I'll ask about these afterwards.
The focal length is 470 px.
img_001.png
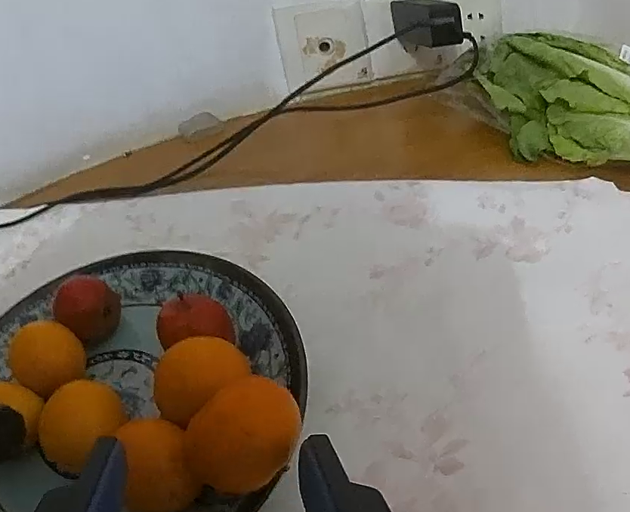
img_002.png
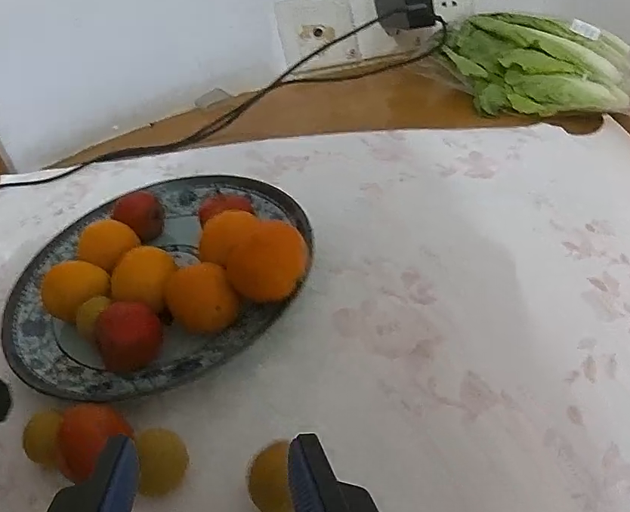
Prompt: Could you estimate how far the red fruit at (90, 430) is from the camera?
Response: approximately 14 centimeters

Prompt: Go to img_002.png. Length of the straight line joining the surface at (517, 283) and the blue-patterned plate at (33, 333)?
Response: approximately 25 centimeters

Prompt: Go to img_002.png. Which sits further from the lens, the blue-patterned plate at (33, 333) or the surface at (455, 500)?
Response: the blue-patterned plate at (33, 333)

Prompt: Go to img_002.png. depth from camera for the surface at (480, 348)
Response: approximately 19 centimeters

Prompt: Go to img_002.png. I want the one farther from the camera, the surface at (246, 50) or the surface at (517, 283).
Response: the surface at (246, 50)

